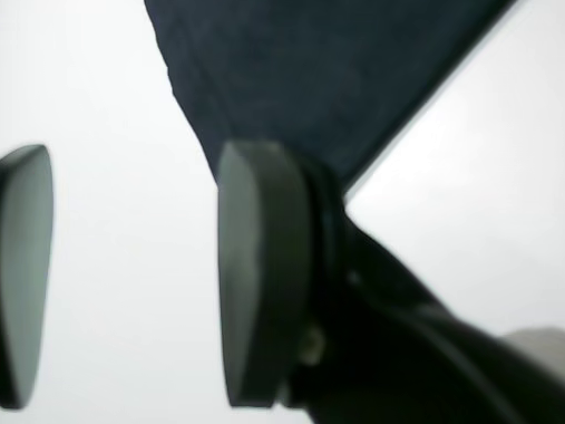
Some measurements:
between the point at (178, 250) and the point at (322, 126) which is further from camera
the point at (178, 250)
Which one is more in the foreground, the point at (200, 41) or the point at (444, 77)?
the point at (444, 77)
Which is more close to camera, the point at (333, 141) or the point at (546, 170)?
the point at (546, 170)
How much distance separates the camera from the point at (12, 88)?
60cm
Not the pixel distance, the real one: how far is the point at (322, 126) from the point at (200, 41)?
11cm
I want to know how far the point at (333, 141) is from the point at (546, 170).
7cm
